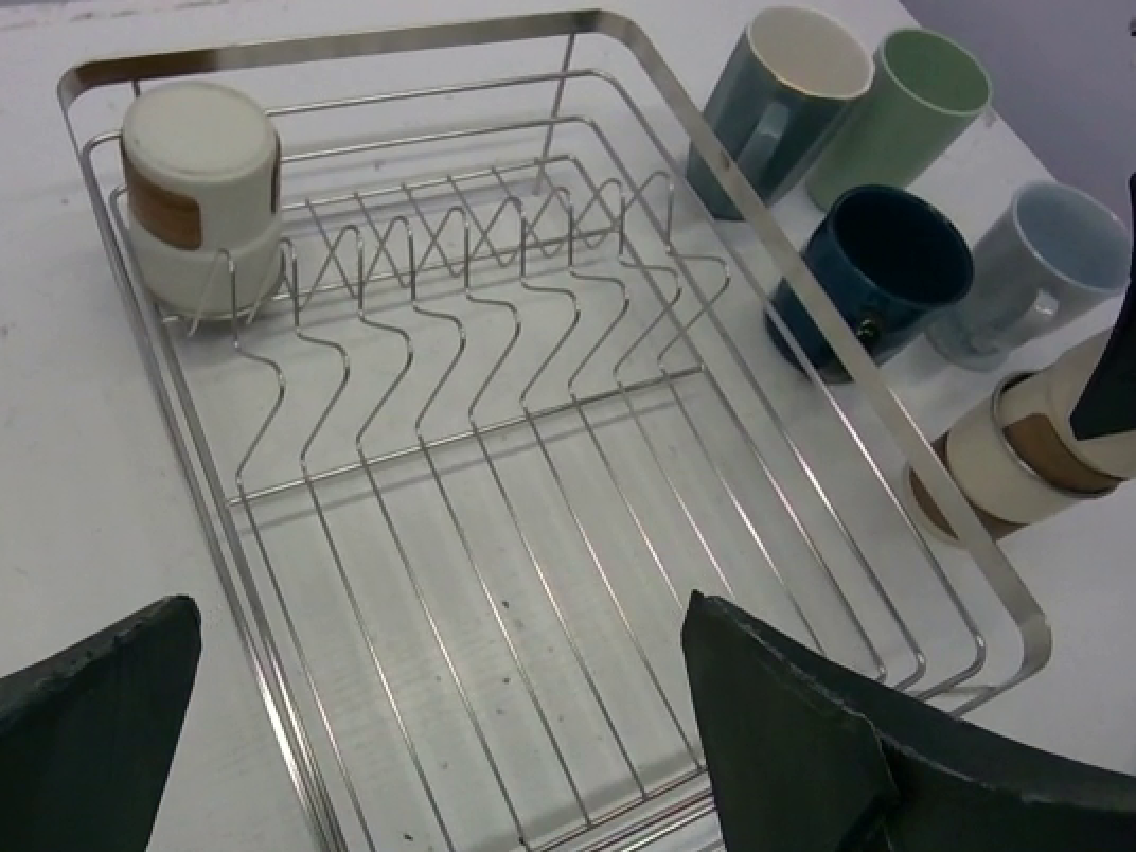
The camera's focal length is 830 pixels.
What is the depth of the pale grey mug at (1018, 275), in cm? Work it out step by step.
Physical size ≈ 7.2 cm
Endpoints: (976, 243), (1073, 319)
Size in pixels = √((1073 - 976)² + (319 - 243)²) = 123 px
Distance = focal length · physical size / size in pixels = 830 · 7.2 / 123 = 48.6 cm
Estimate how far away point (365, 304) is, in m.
0.472
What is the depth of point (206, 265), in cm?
38.1
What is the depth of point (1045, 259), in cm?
50.9
